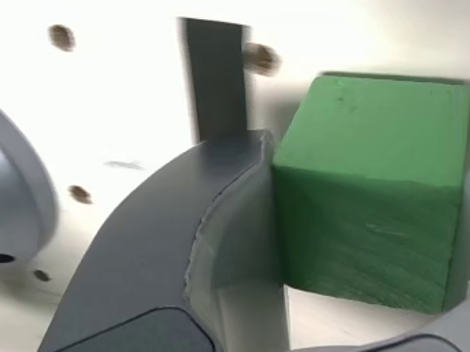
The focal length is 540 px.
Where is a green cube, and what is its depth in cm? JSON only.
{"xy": [376, 193], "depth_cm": 10.9}
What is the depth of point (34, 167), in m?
0.200
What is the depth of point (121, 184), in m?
0.197
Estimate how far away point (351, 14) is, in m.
0.134
